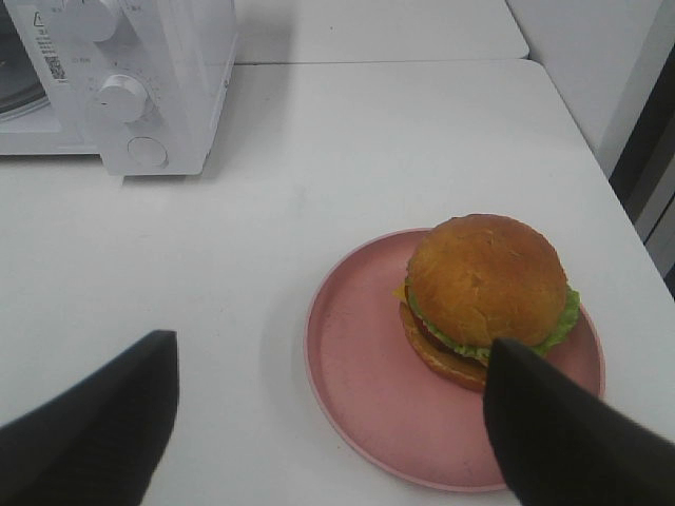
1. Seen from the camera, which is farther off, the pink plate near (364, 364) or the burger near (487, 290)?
the pink plate
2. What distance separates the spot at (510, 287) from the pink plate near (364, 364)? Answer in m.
0.124 m
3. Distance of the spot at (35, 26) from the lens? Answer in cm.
41.5 cm
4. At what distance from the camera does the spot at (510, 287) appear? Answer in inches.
12.6 in
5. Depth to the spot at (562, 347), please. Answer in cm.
38.6 cm
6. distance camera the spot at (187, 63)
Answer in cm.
47.6 cm
